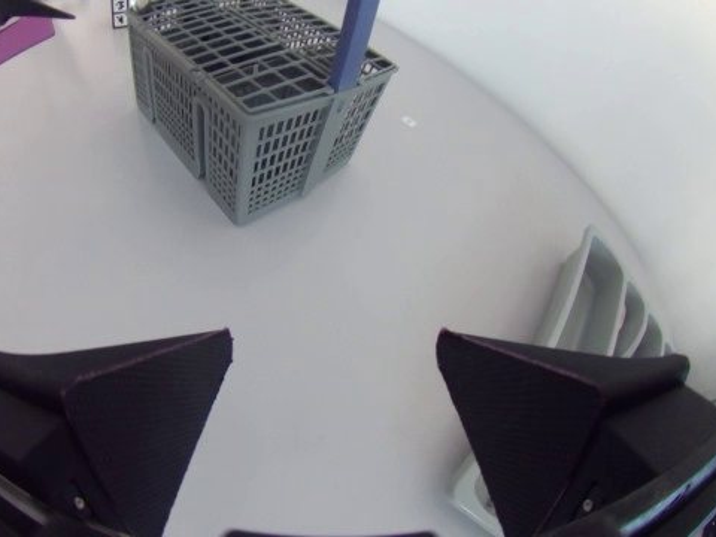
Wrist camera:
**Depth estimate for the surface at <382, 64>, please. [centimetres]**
23.6 centimetres

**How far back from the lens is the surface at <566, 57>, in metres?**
0.419 metres

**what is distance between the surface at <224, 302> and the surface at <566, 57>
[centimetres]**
62.8 centimetres

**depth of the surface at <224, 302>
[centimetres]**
23.3 centimetres

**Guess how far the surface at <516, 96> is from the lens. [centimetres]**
52.8 centimetres

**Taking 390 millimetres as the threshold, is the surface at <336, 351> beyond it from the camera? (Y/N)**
N

